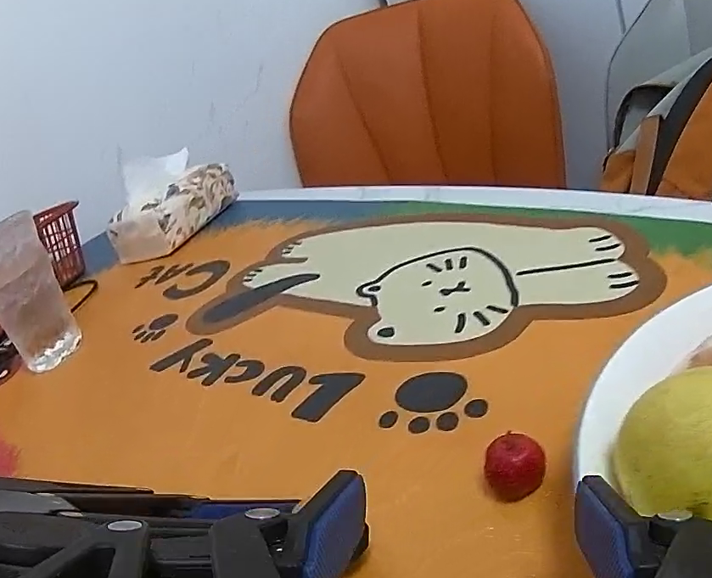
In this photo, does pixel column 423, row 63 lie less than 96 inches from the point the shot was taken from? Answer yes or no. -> yes
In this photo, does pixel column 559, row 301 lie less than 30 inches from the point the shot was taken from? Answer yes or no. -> yes
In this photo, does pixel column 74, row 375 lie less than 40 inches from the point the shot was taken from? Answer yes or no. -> yes
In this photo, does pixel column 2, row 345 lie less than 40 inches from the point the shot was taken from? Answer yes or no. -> yes
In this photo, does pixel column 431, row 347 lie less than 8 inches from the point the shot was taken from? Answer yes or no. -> no
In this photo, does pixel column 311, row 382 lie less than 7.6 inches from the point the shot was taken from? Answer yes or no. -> no
